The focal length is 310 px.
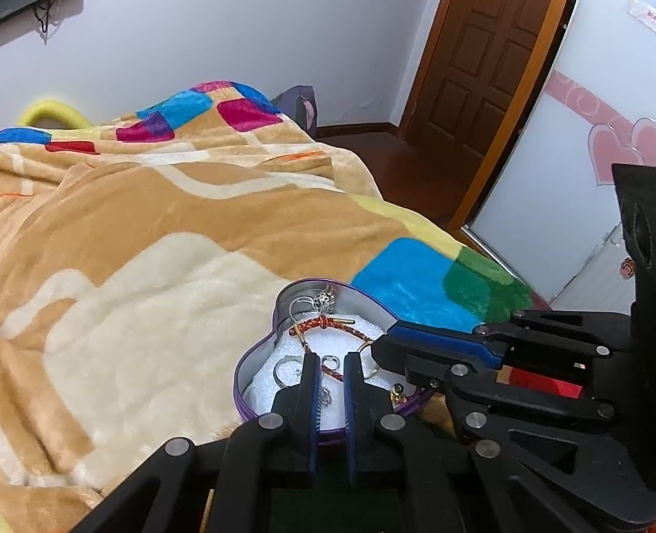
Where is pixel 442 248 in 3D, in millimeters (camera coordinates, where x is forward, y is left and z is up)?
(280, -110, 19)

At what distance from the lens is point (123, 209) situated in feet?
0.680

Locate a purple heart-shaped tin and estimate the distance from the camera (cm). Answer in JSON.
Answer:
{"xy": [255, 353], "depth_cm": 14.1}

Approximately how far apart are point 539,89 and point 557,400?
1.121 metres

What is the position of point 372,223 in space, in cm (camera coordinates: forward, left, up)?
(27.2, -4.0, 3.9)

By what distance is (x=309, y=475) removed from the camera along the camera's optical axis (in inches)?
2.48

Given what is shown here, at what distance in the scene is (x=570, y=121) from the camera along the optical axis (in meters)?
0.687

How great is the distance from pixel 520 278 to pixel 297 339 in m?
1.201

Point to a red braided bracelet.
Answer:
[329,323]

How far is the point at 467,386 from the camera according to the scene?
9.6 cm

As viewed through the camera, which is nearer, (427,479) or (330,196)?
(427,479)

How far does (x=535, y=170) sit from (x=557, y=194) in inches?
4.58

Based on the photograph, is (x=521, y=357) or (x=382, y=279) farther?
(x=382, y=279)

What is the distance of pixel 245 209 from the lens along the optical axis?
25.5 cm

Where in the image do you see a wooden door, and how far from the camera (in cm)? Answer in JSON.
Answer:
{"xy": [478, 54], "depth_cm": 129.1}

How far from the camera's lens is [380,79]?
1.687 m

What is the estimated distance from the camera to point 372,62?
1549mm

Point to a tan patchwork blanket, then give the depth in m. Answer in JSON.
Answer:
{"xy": [110, 263], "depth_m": 0.183}

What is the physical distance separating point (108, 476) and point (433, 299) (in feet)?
0.793

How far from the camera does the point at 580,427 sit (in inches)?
2.55

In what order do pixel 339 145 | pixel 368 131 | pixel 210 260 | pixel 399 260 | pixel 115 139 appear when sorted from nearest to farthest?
pixel 210 260 → pixel 399 260 → pixel 115 139 → pixel 339 145 → pixel 368 131
